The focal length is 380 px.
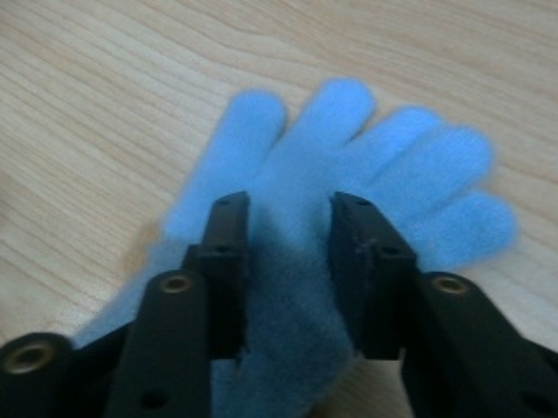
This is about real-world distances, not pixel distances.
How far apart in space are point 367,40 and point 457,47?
3.4 centimetres

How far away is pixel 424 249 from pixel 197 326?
0.200ft

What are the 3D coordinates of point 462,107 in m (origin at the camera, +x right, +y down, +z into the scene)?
(0.065, -0.036, 0.138)

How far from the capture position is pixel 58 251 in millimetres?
117

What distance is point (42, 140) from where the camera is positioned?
0.133 metres

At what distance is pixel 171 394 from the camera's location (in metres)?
0.047

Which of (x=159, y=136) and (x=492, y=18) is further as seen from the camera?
(x=492, y=18)

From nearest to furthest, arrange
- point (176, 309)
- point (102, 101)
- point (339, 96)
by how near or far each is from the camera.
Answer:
1. point (176, 309)
2. point (339, 96)
3. point (102, 101)

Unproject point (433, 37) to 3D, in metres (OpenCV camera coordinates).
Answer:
(0.060, -0.067, 0.151)

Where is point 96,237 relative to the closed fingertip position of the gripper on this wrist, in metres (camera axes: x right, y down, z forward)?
(-0.060, 0.003, 0.006)

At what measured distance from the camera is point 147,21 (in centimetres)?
15.5

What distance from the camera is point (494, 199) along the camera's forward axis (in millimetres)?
98

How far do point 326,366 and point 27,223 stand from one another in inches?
4.14

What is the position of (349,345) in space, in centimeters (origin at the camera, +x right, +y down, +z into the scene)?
(1.6, 3.2, 8.9)

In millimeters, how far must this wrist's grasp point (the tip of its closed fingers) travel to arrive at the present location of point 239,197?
22

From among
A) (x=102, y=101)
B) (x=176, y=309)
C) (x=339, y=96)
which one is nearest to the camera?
(x=176, y=309)

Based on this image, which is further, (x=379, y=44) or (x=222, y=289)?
(x=379, y=44)

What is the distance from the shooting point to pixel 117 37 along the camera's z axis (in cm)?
15.2

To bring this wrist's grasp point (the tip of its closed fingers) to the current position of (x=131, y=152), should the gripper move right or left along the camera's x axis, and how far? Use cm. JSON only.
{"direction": "left", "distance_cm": 5.3}

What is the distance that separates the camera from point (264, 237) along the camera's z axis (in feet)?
0.322

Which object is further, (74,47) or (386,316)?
(74,47)

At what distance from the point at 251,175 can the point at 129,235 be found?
46 mm

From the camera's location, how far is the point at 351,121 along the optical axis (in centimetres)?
11.4

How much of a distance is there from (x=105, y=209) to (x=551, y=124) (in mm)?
154

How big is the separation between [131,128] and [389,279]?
0.106 meters

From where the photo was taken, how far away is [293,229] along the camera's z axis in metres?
0.099

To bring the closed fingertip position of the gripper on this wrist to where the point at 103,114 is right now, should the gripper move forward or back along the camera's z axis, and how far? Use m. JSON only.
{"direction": "forward", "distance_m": 0.024}
